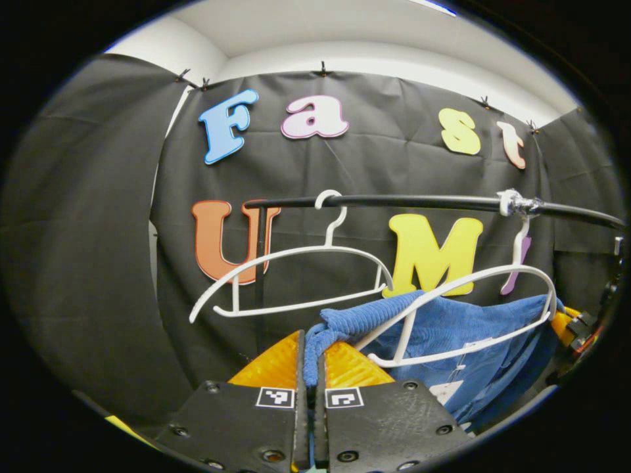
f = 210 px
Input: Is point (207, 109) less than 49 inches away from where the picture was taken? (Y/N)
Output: Y.
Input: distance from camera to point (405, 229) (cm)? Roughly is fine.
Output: Roughly 54 centimeters.
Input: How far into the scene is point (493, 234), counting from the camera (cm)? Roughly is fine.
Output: Roughly 52 centimeters.
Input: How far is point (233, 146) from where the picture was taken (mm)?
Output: Roughly 574 millimeters.
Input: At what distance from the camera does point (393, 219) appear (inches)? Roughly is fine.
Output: Roughly 21 inches.
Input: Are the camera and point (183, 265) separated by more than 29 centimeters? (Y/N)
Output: Y.
